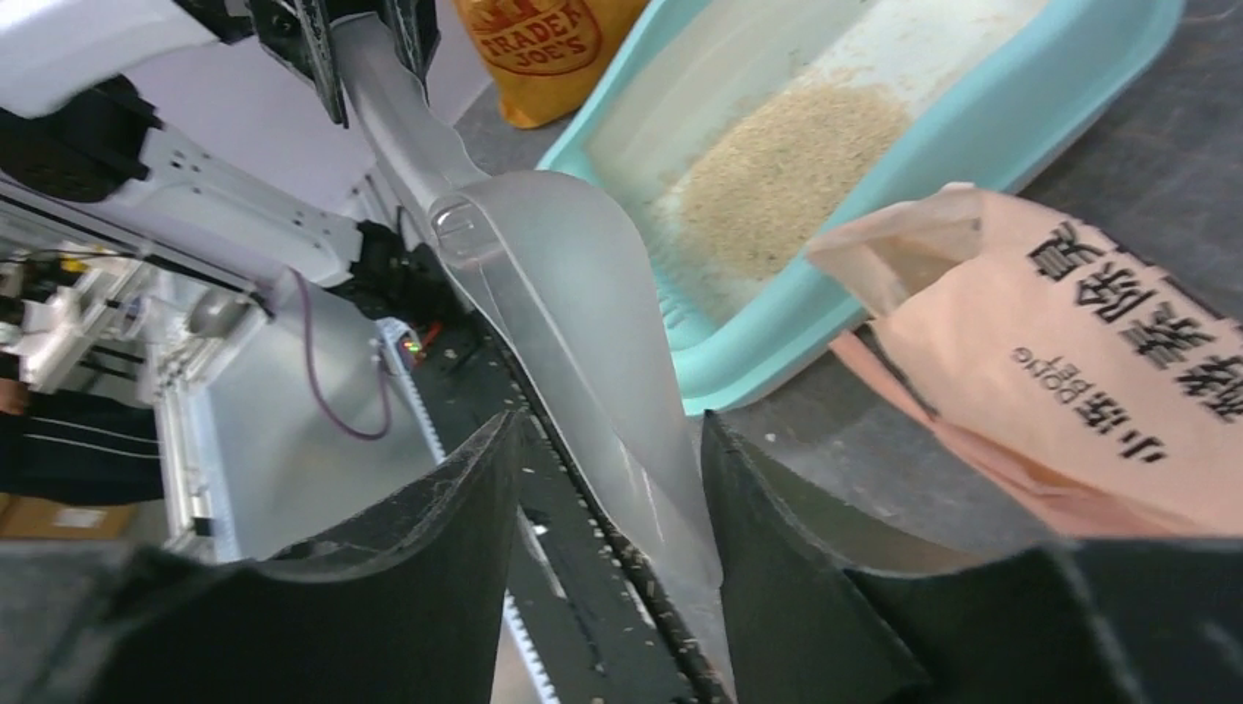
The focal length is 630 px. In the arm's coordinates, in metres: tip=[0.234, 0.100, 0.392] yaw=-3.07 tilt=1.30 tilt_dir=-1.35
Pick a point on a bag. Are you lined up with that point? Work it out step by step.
Bag: pixel (1067, 365)
Going straight down, the gripper lands at: (855, 546)
Gap right in the picture ≈ 0.125 m
Gap up in the picture ≈ 0.056 m
Picture right, in the arm's axes = (cos(yaw), sin(yaw)) = (cos(-3.07), sin(-3.07)) = (-0.997, -0.072)
Picture up, in the arm's axes = (-sin(yaw), cos(yaw)) = (0.072, -0.997)
Move = gap right * picture right + gap up * picture up = 0.125 * (-0.997, -0.072) + 0.056 * (0.072, -0.997) = (-0.121, -0.065) m
Goal = tip + move = (0.234, 0.100) + (-0.121, -0.065) = (0.113, 0.035) m
Distance to move = sqrt((-0.121)^2 + (-0.065)^2) = 0.137 m
Lined up (within 0.02 m)? 0.137 >= 0.02, so no
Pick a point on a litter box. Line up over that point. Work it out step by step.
Litter box: pixel (1003, 72)
Going straight down, the gripper lands at: (855, 546)
Gap right in the picture ≈ 0.140 m
Gap up in the picture ≈ 0.242 m
Picture right, in the arm's axes = (cos(yaw), sin(yaw)) = (cos(-3.07), sin(-3.07)) = (-0.997, -0.072)
Picture up, in the arm's axes = (-sin(yaw), cos(yaw)) = (0.072, -0.997)
Move = gap right * picture right + gap up * picture up = 0.140 * (-0.997, -0.072) + 0.242 * (0.072, -0.997) = (-0.122, -0.251) m
Goal = tip + move = (0.234, 0.100) + (-0.122, -0.251) = (0.112, -0.151) m
Distance to move = sqrt((-0.122)^2 + (-0.251)^2) = 0.279 m
Lined up to begin with (within 0.02 m)? 0.279 >= 0.02, so no
